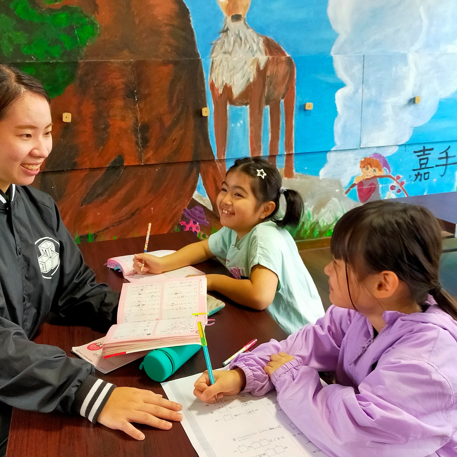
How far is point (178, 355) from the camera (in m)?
0.940
